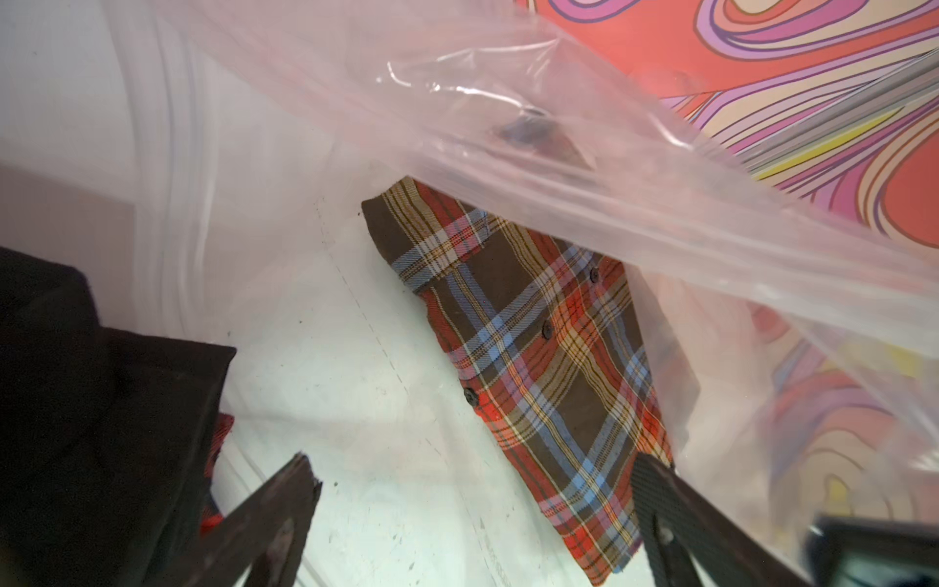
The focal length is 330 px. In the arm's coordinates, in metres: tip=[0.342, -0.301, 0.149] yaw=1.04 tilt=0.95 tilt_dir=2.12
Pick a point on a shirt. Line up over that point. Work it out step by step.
Shirt: at (529, 302)
Where the gripper would land: (353, 441)
Error right in the image ≈ 0.114 m
Error up in the image ≈ 0.090 m
Image right, in the arm's axes = (cos(yaw), sin(yaw)) = (cos(1.04), sin(1.04)) = (0.506, 0.862)
Image up, in the arm's axes = (-sin(yaw), cos(yaw)) = (-0.862, 0.506)
Move = error right × image right + error up × image up = 0.114 × (0.506, 0.862) + 0.090 × (-0.862, 0.506) = (-0.020, 0.144) m
Goal = tip + move = (0.342, -0.301) + (-0.020, 0.144) = (0.322, -0.157) m
Distance to move = √((-0.020)² + 0.144²) = 0.145 m
Lined up to begin with (within 0.02 m)? 0.145 ≥ 0.02, so no
